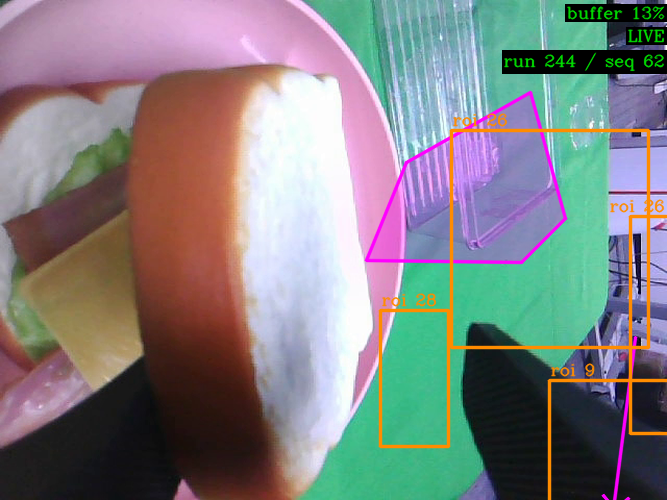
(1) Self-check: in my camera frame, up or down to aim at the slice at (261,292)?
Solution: Up
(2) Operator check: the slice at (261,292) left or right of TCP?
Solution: Left
